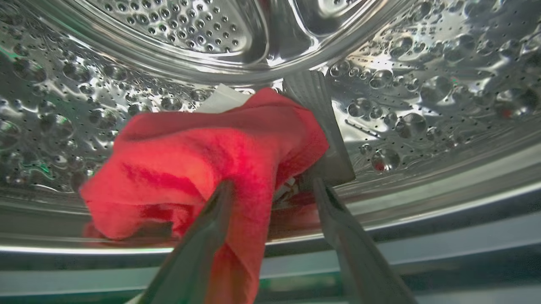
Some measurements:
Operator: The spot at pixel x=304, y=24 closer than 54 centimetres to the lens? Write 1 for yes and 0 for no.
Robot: 1
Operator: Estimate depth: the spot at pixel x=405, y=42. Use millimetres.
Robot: 206 millimetres
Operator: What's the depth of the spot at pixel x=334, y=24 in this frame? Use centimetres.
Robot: 23.5 centimetres
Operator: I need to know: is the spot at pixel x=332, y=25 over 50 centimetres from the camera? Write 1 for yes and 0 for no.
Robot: 0
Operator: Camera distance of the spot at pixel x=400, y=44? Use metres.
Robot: 0.210 metres
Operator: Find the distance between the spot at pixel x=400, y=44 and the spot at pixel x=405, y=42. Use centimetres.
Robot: 0.5 centimetres
